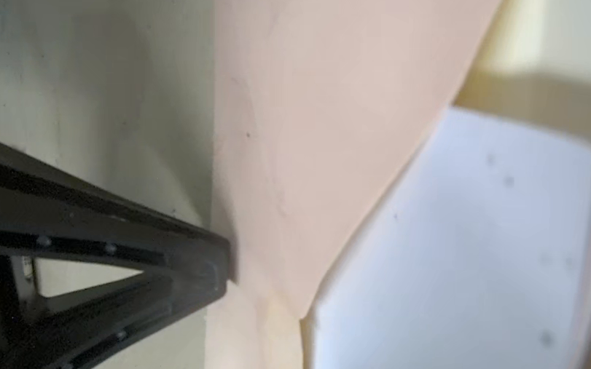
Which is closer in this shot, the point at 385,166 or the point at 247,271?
the point at 385,166

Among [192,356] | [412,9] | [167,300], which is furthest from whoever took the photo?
[192,356]

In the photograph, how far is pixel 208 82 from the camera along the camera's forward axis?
15.2 cm

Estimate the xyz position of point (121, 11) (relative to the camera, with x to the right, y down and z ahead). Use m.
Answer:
(-0.059, -0.056, 0.188)

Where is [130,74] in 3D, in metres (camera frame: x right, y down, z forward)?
(-0.057, -0.035, 0.189)

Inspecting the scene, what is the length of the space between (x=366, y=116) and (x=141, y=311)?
86mm

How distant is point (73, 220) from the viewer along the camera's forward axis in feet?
0.42

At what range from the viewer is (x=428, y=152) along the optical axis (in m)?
0.09

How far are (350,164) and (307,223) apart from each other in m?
0.02

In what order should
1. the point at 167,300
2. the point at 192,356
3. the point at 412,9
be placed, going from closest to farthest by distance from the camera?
the point at 412,9 < the point at 167,300 < the point at 192,356

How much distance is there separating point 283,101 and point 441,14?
46 mm

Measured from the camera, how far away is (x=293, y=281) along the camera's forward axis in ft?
0.41

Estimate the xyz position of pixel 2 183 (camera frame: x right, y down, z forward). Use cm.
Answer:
(-7.2, 0.1, 13.4)

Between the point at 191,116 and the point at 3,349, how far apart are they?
3.09 inches

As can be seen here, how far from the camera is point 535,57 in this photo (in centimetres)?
7.4

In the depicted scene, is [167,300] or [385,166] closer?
[385,166]

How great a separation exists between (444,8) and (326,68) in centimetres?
2.9

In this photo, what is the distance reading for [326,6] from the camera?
0.11m

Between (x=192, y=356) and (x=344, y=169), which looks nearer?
(x=344, y=169)

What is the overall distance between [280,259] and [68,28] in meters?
0.15

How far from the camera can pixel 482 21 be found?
7.9 cm

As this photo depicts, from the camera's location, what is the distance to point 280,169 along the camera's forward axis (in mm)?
125

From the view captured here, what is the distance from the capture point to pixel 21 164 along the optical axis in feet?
0.45
